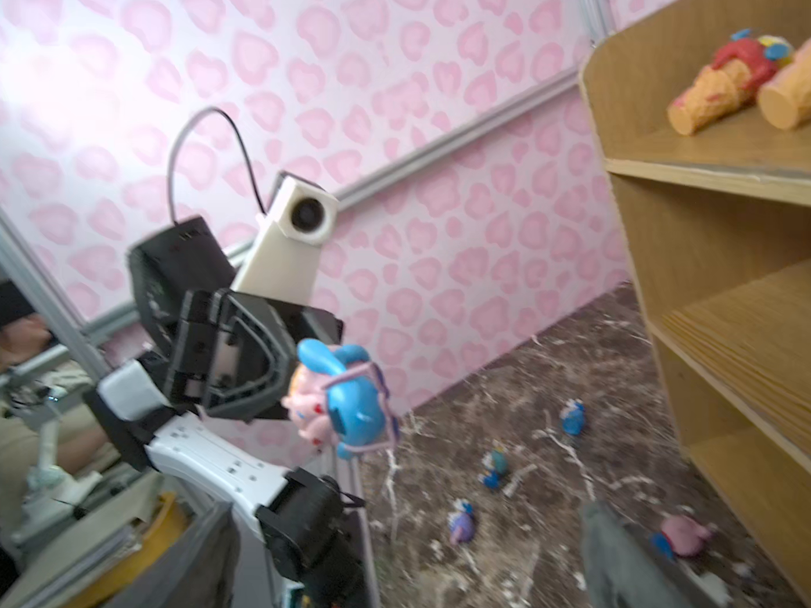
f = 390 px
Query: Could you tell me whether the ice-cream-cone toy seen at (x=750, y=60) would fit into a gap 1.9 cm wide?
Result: no
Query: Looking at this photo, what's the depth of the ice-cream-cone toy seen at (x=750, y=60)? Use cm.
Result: 23.8 cm
